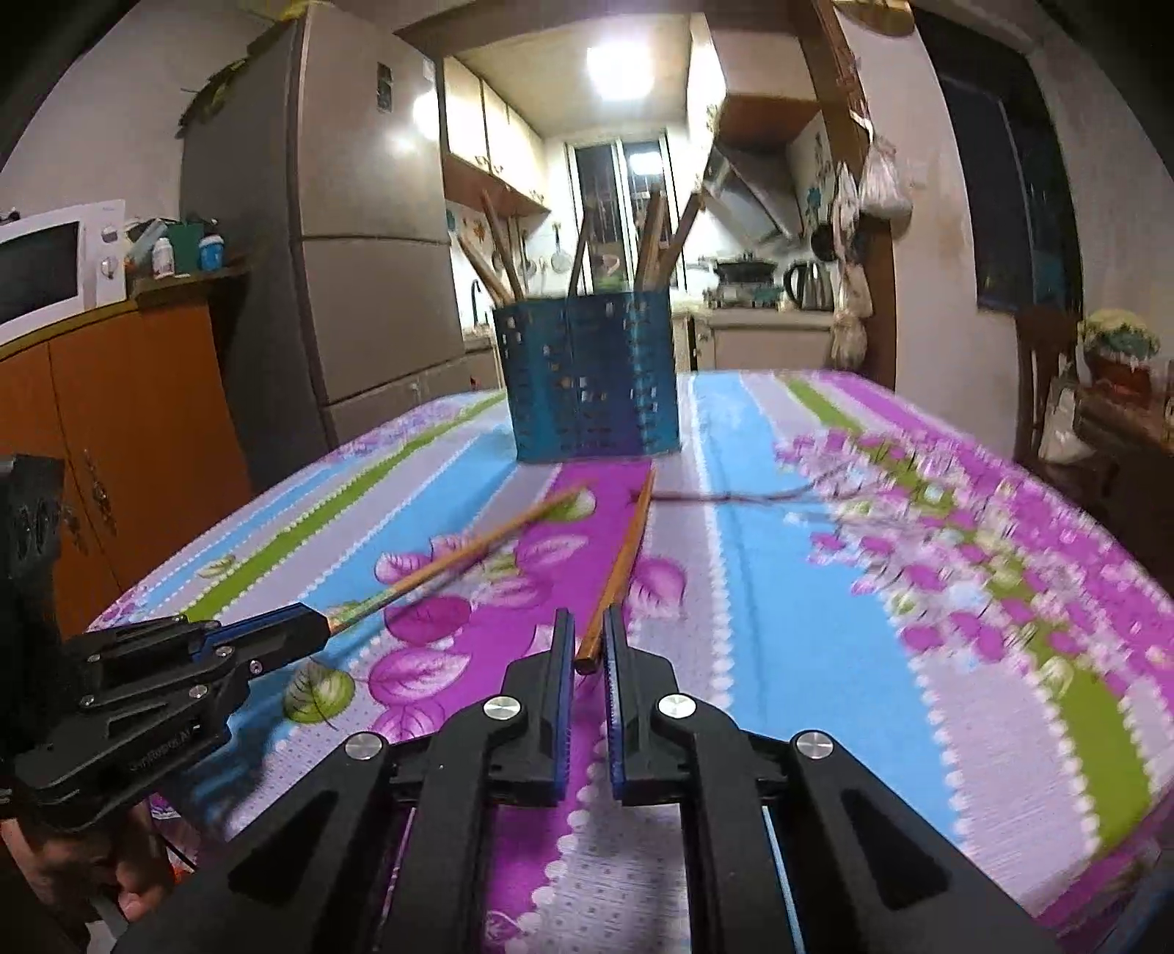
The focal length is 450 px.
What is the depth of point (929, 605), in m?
0.154
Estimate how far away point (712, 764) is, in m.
0.064
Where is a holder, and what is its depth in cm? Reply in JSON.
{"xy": [591, 382], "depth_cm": 34.9}
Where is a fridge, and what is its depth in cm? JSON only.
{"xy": [353, 257], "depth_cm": 76.9}
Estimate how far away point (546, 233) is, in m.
3.022
